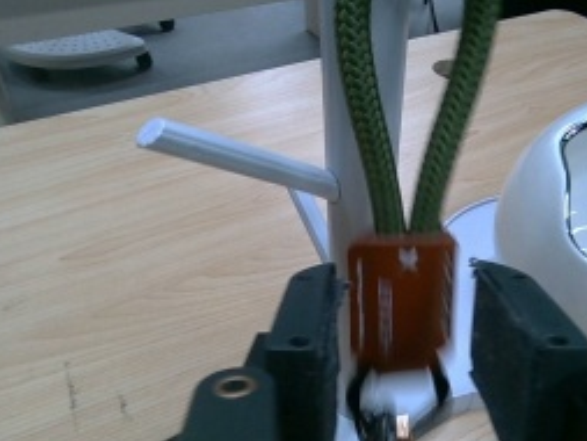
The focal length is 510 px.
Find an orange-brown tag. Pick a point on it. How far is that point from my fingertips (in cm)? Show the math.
Where the fingertips would meet: at (398, 309), depth ≈ 11.4 cm
Orange-brown tag: at (400, 265), depth ≈ 9.9 cm
Ahead = object depth - fingertip depth = 9.9 - 11.4 = -1.5 cm
Right of the fingertips ≈ -0.1 cm
Down from the fingertips ≈ -1.0 cm
Distance = √(ahead² + right² + down²) = √((-1.5)² + (-0.1)² + (-1.0)²) = 1.8 cm
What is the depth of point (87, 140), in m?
0.392
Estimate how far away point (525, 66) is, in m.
0.512
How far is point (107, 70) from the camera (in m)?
1.816
